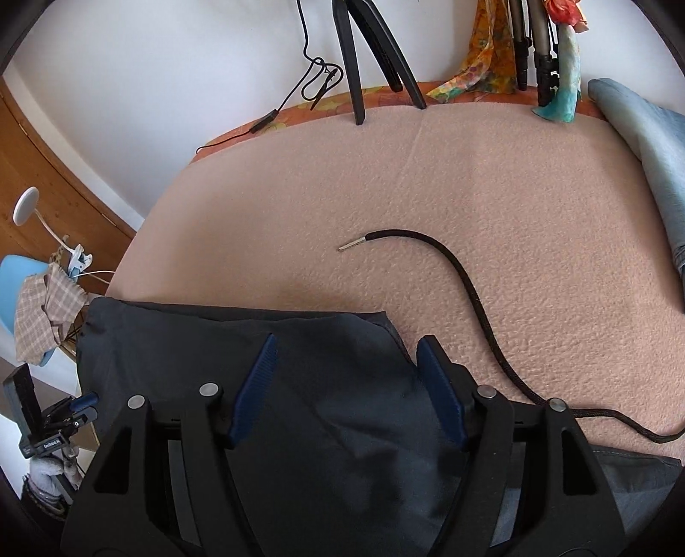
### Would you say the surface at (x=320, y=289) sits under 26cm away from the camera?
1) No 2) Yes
2

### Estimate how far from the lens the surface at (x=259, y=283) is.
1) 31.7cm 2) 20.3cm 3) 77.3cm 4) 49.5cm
2

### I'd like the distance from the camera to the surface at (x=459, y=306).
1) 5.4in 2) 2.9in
1

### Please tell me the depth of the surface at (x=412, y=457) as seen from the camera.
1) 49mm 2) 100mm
2

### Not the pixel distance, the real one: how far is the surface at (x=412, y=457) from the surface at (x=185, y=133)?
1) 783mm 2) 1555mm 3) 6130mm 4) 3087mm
1

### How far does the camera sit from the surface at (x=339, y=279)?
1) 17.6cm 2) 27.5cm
1

